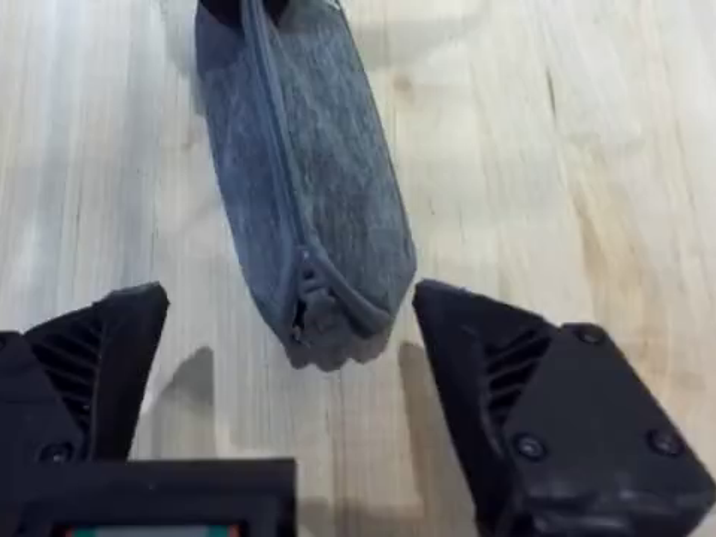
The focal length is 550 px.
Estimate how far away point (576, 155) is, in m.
0.303
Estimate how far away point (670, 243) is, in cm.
28.6
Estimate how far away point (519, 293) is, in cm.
28.3
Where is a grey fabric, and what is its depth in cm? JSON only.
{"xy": [296, 129], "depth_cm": 22.9}
